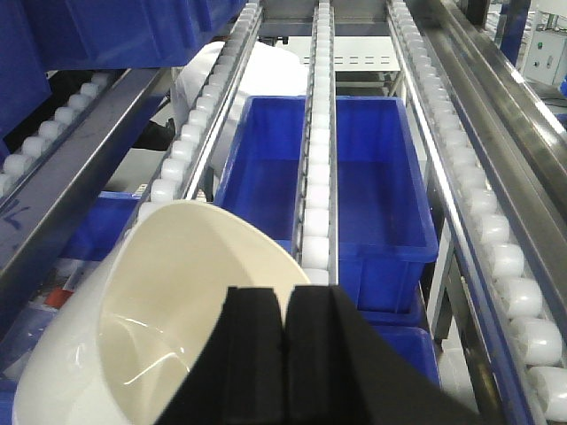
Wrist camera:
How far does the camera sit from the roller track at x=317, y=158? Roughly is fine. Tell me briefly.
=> It's 0.46 metres away.
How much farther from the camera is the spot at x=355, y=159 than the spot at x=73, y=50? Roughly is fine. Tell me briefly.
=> Around 0.50 metres deeper.
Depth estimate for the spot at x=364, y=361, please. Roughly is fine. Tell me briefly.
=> It's about 0.08 metres away.
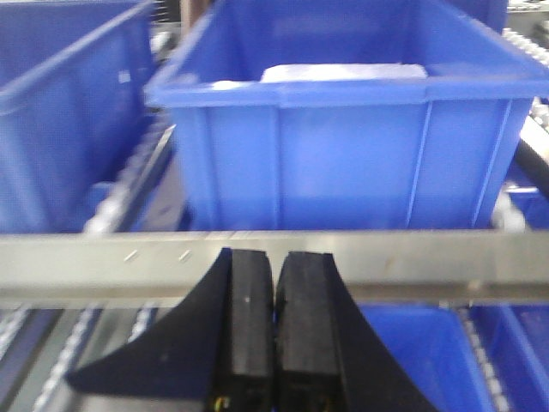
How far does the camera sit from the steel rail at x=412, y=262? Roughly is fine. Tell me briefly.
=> It's 0.45 metres away.
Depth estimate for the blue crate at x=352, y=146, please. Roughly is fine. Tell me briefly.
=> It's about 0.41 metres away.
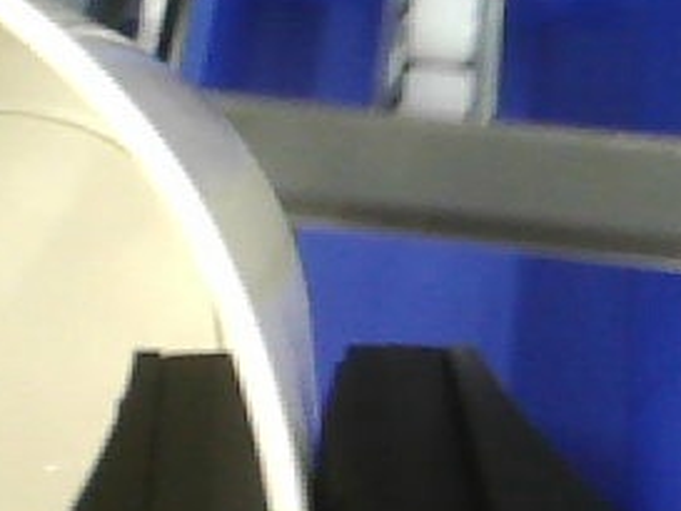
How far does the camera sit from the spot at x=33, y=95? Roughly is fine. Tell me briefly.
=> It's 0.16 metres away.
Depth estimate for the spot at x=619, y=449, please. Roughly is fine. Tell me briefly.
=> It's about 0.94 metres away.
